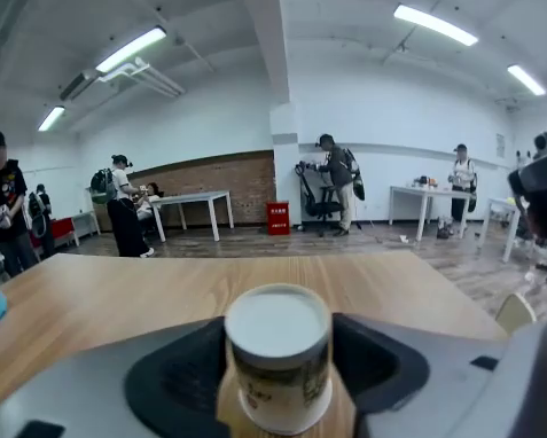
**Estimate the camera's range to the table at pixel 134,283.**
Approximately 0.29m

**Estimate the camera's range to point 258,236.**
Approximately 2.82m

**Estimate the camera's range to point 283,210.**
Approximately 2.74m

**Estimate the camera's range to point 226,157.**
Approximately 3.17m

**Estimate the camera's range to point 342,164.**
Approximately 2.42m

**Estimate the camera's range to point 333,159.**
Approximately 2.46m

